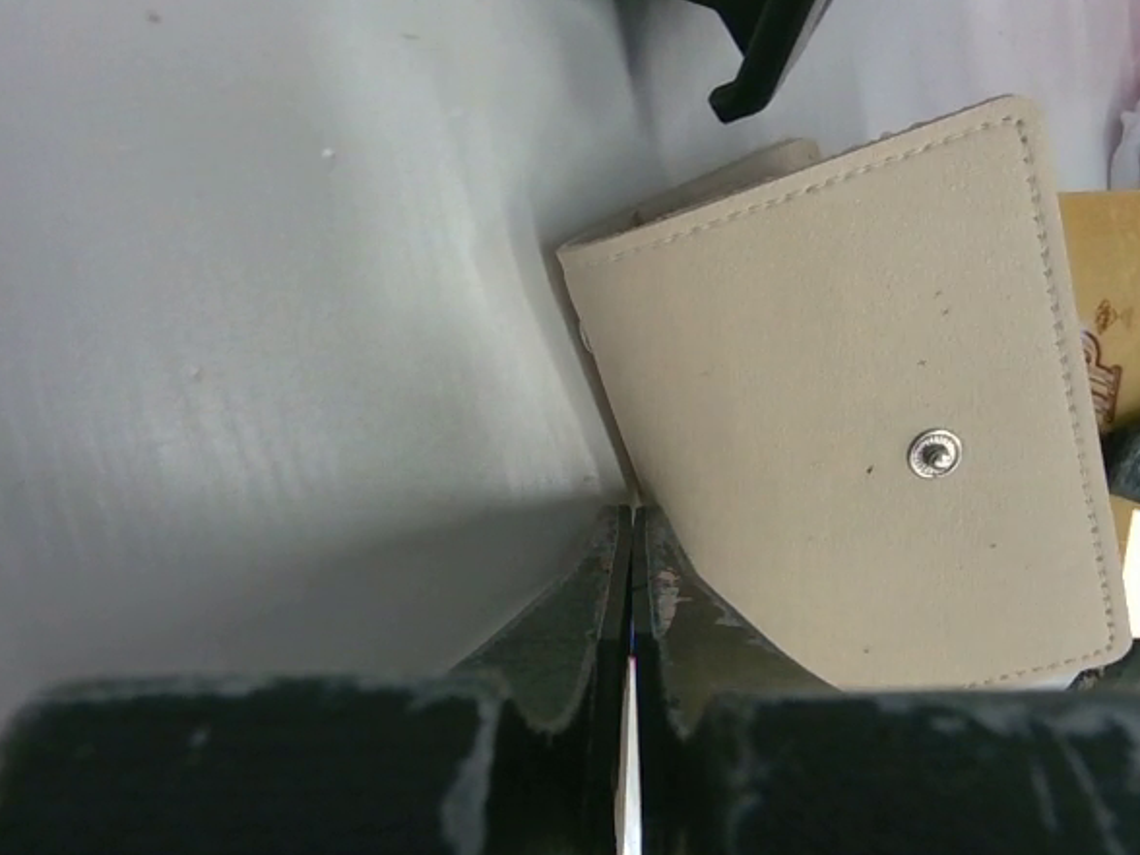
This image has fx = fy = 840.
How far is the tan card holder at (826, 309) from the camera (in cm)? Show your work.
Actual size ≈ 7.3 cm
Opposite edges: (634, 469), (1086, 375)
Apparent size = √((1086 - 634)² + (469 - 375)²) = 462 px
Distance = focal length · actual size / apparent size = 840 · 7.3 / 462 = 13.3 cm
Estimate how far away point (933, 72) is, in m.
0.229
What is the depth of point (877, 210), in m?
0.123
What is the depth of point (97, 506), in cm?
9.7
